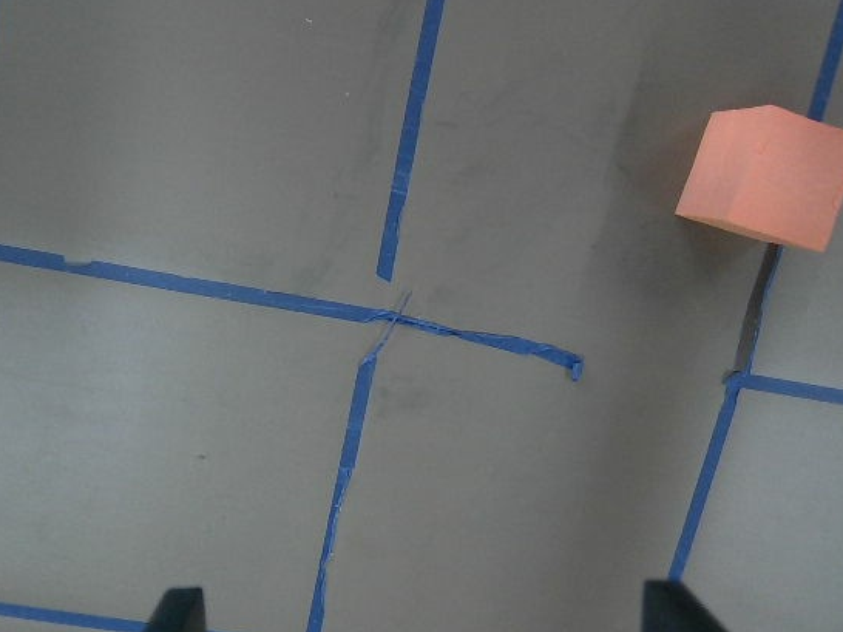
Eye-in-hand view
Query: how much do we shift the wrist sideways to center the fingers on the orange block seen at (772,170)
I need it in cm. Round it. Count right as positive.
Result: 20
Query: How much higher or lower than the tool line is the orange block seen at (772,170), as seen by the wrist camera (cm)? Round it. Count up as positive.
Result: 12
Query: How far must you still advance to be level with the orange block seen at (772,170) (cm)? Round it.
Result: 23
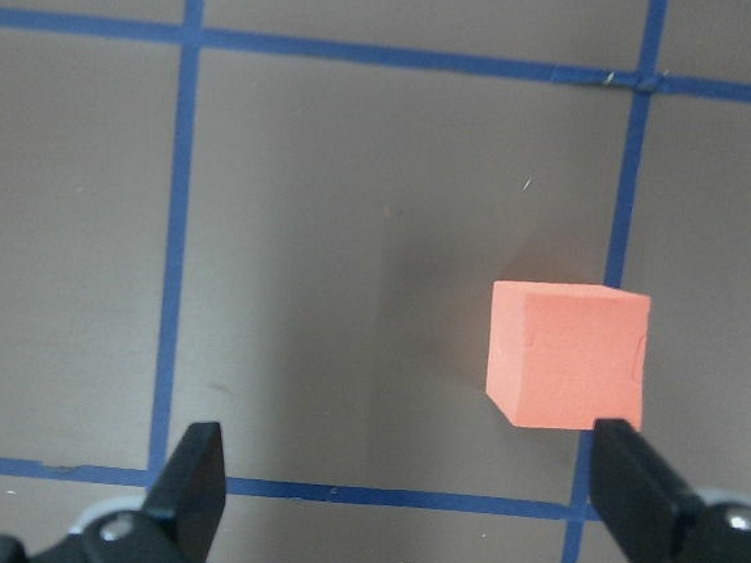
Query: how much do we shift the wrist sideways to center the fingers on the orange block seen at (567,341)
I need it in cm. Round it. Use signs: + is right.
Result: 8
Query: How far must you still advance to be level with the orange block seen at (567,341) (cm)? Round it.
Result: 12
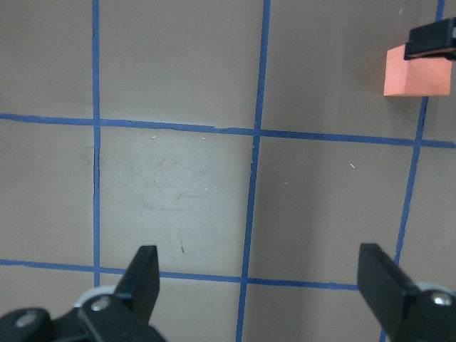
Query: how much do we shift the wrist sideways to center the fingers on the orange block seen at (420,76)
I need it in cm. Round it. Positive means right.
Result: 22
Query: How far must you still advance to be level with the orange block seen at (420,76) (cm)? Round it.
Result: 29
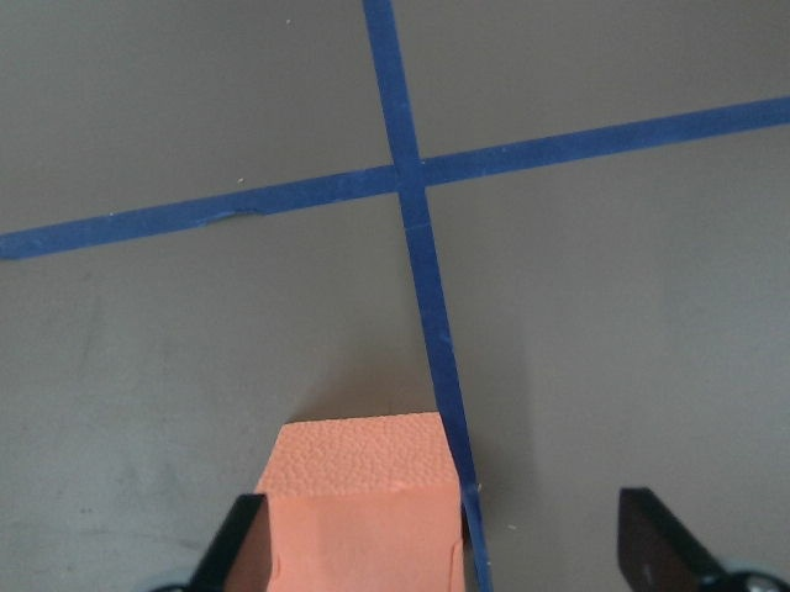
Query: how much do we shift the wrist sideways to center the fingers on the orange block seen at (361,490)
I need it in cm. Round it. Positive means right.
Result: -2
